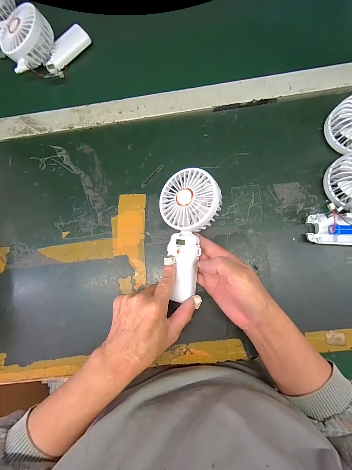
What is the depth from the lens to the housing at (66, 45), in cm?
39.0
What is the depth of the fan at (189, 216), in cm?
30.5
